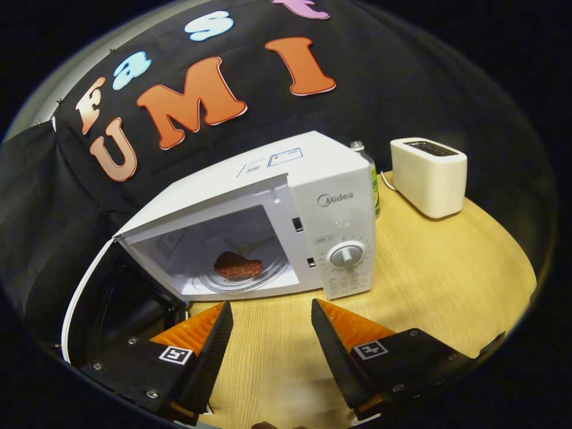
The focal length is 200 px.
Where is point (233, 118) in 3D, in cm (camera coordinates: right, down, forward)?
(-16.6, -37.1, 54.4)

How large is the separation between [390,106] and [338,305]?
2.229ft

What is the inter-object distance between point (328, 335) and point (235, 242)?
1.440 ft

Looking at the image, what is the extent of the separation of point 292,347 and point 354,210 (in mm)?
265

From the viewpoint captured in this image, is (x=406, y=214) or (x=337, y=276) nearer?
(x=337, y=276)

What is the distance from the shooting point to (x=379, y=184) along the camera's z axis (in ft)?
1.970

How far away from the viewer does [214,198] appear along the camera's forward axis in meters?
0.207

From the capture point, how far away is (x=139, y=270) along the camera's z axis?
272 millimetres

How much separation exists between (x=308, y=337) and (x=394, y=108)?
761 mm

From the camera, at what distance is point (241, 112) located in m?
0.533

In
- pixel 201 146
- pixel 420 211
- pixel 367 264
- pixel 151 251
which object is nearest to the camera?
pixel 367 264

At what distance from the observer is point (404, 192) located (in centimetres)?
46.5

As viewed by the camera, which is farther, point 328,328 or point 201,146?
point 201,146

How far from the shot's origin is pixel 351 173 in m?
0.166

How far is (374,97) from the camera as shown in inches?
17.90

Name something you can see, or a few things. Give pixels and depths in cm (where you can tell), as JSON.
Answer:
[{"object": "green-labelled bottle", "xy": [371, 178], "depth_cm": 16.9}, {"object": "cream toaster", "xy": [429, 176]}, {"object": "white microwave", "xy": [336, 178], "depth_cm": 16.8}, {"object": "wooden table", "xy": [449, 280]}]

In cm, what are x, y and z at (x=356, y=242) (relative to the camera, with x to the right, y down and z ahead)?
(8.4, 3.6, 21.0)

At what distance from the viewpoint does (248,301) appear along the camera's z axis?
0.356 metres
